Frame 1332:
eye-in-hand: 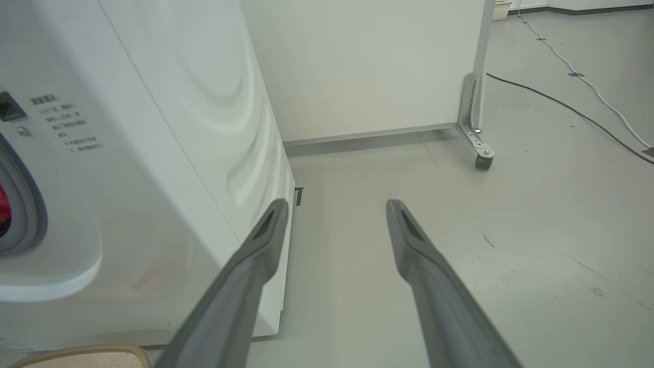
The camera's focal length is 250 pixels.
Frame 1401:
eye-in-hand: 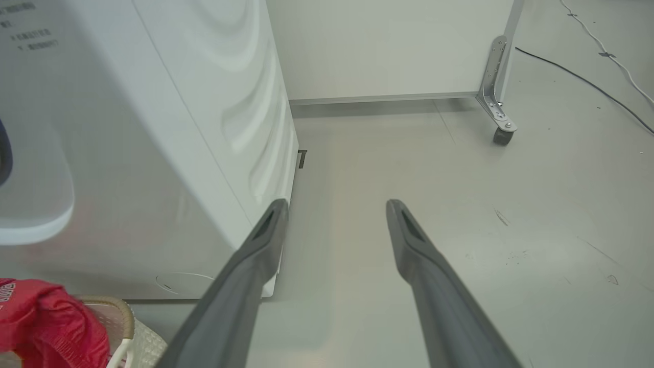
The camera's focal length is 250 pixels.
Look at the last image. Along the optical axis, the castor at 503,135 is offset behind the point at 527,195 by 0.096 m.
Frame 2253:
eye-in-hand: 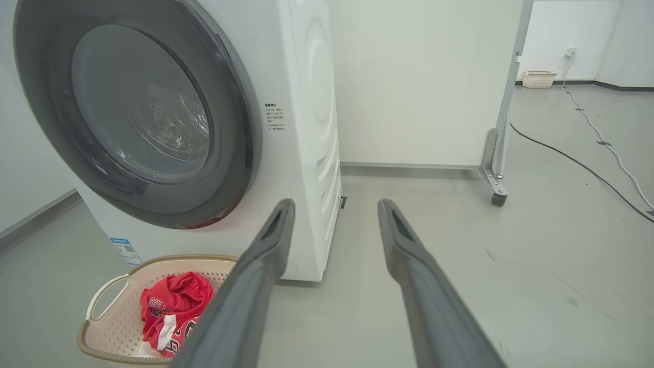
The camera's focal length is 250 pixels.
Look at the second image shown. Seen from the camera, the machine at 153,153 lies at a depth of 0.178 m.
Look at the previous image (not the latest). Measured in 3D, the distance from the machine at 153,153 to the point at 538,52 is 1.419 m.
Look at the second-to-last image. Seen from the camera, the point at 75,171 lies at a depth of 0.191 m.
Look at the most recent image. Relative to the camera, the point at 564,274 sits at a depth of 0.569 m.
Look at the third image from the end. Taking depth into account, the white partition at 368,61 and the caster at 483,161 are 0.398 m apart.
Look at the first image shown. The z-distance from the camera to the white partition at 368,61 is 0.644 m.
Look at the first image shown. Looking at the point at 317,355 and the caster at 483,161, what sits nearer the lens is the point at 317,355.
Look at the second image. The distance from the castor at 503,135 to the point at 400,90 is 0.286 m.
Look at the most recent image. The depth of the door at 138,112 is 0.473 m.
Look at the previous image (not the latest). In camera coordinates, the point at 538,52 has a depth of 1.016 m.
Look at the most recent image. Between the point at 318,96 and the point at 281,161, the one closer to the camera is the point at 281,161.
